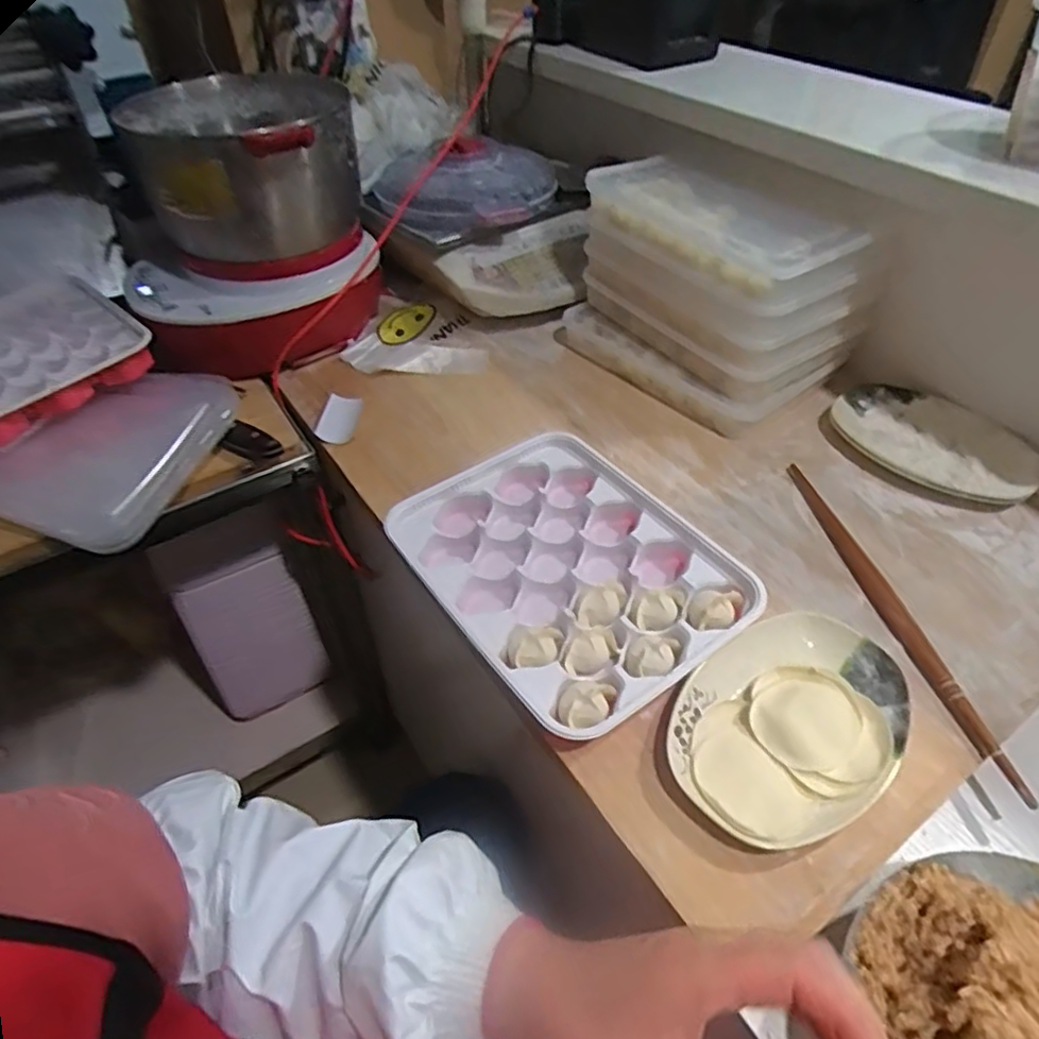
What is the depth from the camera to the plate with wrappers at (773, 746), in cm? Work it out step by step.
Edges: (666, 731), (910, 731)
True span across the view ≈ 17.7 cm
Span in pixels = 910 − 666 = 244 px
Focal length ≈ 670 px
Distance from the camera = focal length × true span ÷ span in pixels = 670 × 17.7 ÷ 244 = 48.6 cm
